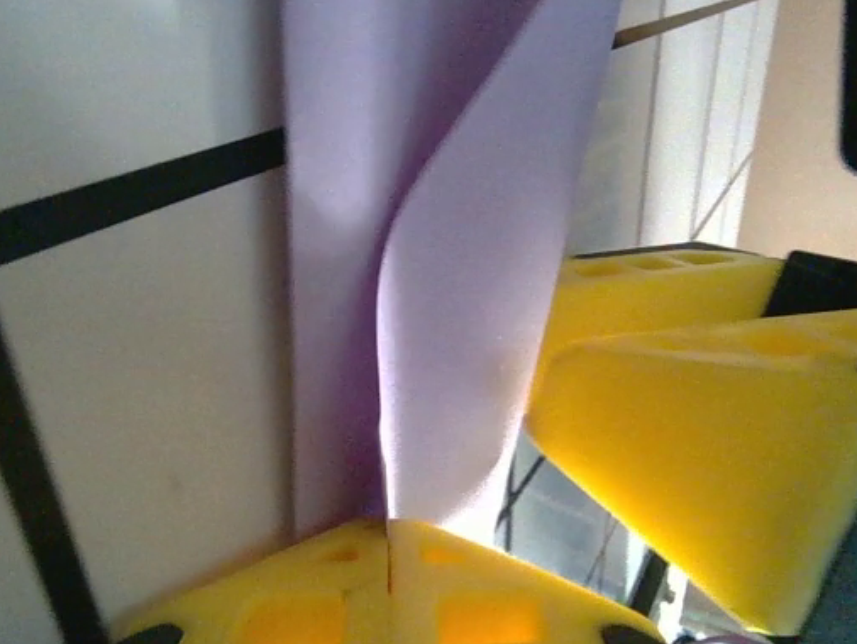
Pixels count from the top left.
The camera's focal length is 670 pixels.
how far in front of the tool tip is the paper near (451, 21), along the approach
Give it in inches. 0.8 in
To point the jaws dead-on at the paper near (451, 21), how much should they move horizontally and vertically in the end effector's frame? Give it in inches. right 0.3 in, up 2.7 in
